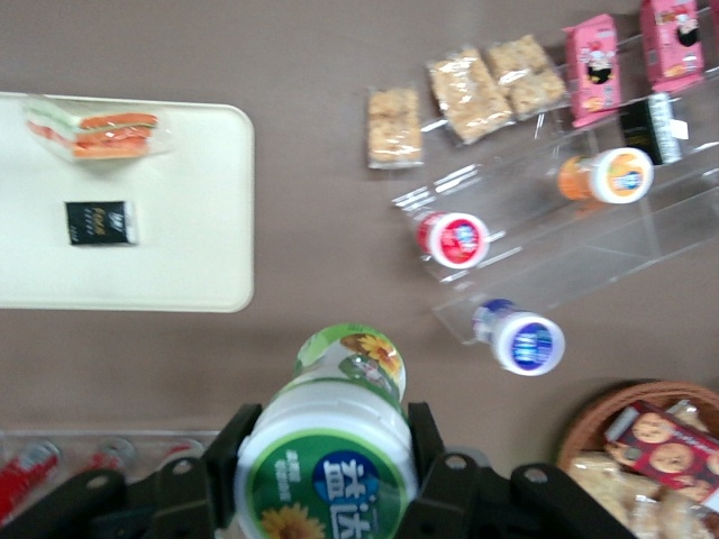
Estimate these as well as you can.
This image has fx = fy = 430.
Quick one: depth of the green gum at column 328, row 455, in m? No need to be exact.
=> About 0.11 m from the camera.
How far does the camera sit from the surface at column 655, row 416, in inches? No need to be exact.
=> The surface at column 655, row 416 sits about 22 in away.
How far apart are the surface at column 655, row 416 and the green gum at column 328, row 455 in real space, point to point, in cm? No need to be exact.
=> About 61 cm, straight-line.
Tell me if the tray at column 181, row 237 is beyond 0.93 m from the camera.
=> no
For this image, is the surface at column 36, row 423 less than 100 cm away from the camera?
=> yes
